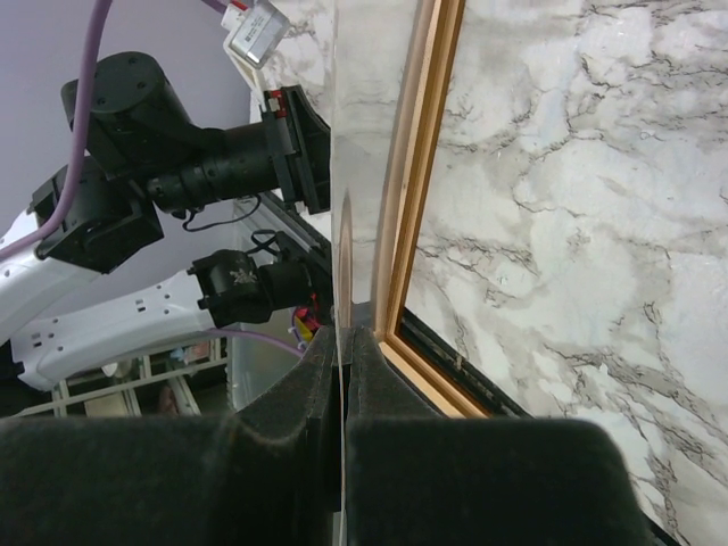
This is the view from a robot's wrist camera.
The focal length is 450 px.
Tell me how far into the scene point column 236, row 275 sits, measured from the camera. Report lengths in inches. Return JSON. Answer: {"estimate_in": 20.8}
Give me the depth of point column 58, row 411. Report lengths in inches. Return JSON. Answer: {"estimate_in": 94.4}
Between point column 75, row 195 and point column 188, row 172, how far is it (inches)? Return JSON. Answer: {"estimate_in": 3.3}
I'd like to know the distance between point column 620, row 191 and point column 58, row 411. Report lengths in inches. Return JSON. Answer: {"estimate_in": 114.9}
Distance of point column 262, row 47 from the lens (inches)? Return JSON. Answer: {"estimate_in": 12.8}
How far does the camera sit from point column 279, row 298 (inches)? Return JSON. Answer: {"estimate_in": 22.4}
